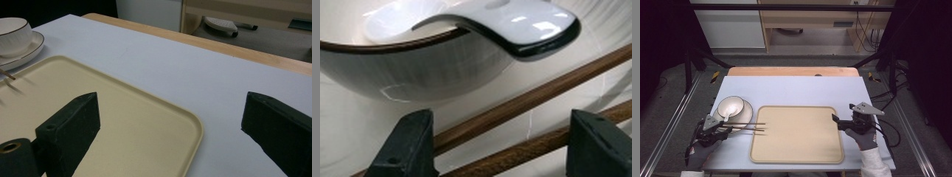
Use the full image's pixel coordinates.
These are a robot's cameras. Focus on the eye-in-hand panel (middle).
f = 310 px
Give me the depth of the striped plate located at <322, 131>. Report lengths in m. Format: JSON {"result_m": 0.148}
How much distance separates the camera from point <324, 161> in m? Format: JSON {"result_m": 0.136}
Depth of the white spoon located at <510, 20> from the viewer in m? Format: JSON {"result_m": 0.069}
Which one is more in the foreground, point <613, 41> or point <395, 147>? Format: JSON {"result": "point <395, 147>"}
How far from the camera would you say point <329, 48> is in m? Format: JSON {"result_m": 0.092}
